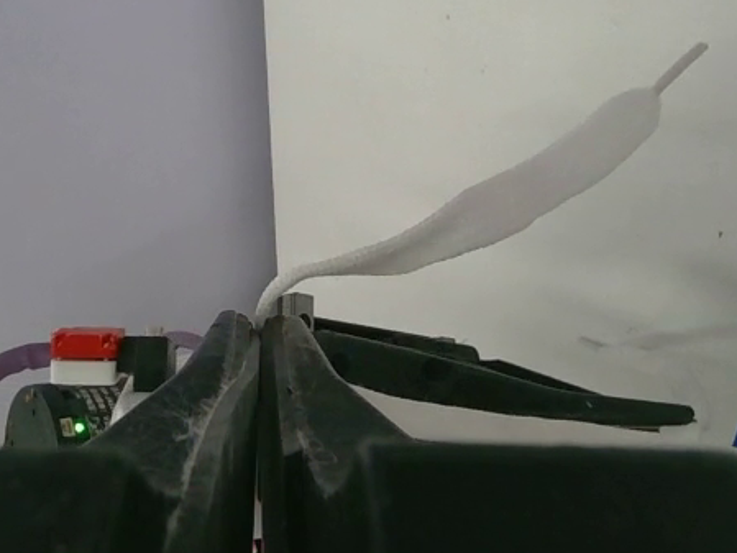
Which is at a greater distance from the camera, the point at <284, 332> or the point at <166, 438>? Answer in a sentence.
Between the point at <284, 332> and the point at <166, 438>, the object deeper in the scene is the point at <284, 332>.

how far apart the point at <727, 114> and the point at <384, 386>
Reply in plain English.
Straight-line distance, the point at <727, 114> to the point at <384, 386>: 0.198 m.

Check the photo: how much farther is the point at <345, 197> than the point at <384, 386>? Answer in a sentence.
Relative to the camera, the point at <345, 197> is deeper than the point at <384, 386> by 0.384 m.

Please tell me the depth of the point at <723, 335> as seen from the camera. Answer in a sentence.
In camera coordinates, the point at <723, 335> has a depth of 0.342 m.

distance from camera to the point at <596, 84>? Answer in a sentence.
By my estimate, the point at <596, 84> is 0.369 m from the camera.

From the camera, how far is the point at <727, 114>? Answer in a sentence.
The z-distance from the camera to the point at <727, 114> is 0.316 m.

